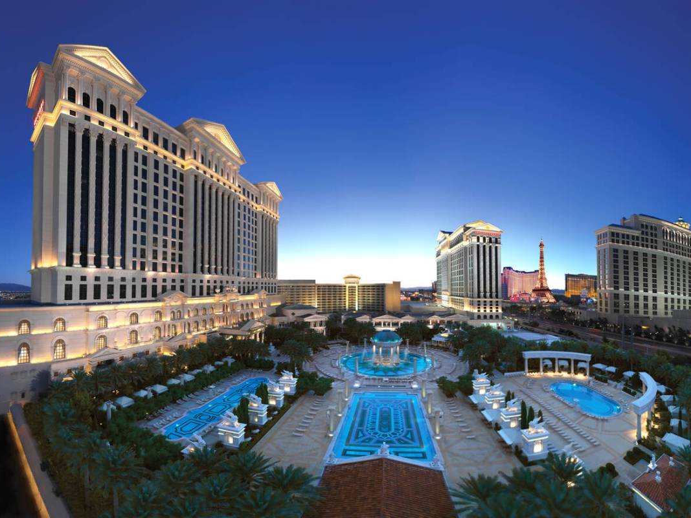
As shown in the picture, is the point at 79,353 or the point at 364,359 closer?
the point at 79,353

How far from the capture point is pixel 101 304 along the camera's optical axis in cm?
4706

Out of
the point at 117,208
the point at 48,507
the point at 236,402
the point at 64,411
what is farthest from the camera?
the point at 117,208

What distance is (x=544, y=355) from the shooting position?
5047 cm

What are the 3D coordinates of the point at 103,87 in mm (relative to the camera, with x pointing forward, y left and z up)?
(49701, 36623, 25959)

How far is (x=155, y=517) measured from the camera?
15826mm

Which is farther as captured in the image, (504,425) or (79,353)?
(79,353)

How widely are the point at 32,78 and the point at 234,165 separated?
36.7 m

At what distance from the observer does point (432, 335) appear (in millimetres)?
78679

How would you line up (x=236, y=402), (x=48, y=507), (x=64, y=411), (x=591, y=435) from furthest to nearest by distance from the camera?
(x=236, y=402) → (x=591, y=435) → (x=64, y=411) → (x=48, y=507)

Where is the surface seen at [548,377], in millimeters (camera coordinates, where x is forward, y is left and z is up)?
(50306, -31696, -18600)

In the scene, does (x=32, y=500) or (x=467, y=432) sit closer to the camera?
(x=32, y=500)

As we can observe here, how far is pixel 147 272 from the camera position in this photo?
184 ft

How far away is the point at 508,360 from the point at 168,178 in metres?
67.9

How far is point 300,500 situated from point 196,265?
5801 cm

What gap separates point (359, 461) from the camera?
24.7m

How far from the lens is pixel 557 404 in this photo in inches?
1538

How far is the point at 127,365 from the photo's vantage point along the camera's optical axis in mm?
38732

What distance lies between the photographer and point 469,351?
50.4 metres

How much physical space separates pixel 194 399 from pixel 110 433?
13.2m

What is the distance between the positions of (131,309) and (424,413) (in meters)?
44.9

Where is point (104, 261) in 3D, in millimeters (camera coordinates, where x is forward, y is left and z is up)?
(49207, 36177, -378)

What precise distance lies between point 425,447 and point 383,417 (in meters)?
7.37
